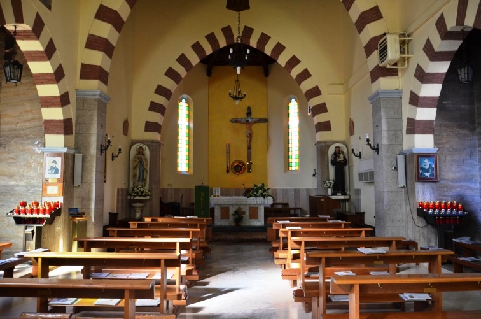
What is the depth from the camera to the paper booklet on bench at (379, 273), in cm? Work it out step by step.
Edge pixels: (369, 273), (389, 273)
Physical size parallel to the image plane ≈ 26.8 cm
Size in pixels = 389 − 369 = 20 px
Focal length ≈ 400 px
Distance from the camera = focal length × physical size / size in pixels = 400 × 26.8 / 20 = 536.0 cm
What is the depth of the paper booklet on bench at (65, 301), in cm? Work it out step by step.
Edge pixels: (49, 301), (76, 301)
Physical size parallel to the image plane ≈ 27.6 cm
Size in pixels = 76 − 49 = 27 px
Distance from the camera = focal length × physical size / size in pixels = 400 × 27.6 / 27 = 408.9 cm
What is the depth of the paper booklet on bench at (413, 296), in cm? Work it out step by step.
Edge pixels: (399, 297), (431, 297)
Physical size parallel to the image plane ≈ 33.2 cm
Size in pixels = 431 − 399 = 32 px
Distance from the camera = focal length × physical size / size in pixels = 400 × 33.2 / 32 = 415.0 cm
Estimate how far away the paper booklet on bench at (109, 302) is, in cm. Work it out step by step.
Edge pixels: (94, 302), (119, 302)
Physical size parallel to the image plane ≈ 25.4 cm
Size in pixels = 119 − 94 = 25 px
Distance from the camera = focal length × physical size / size in pixels = 400 × 25.4 / 25 = 406.4 cm
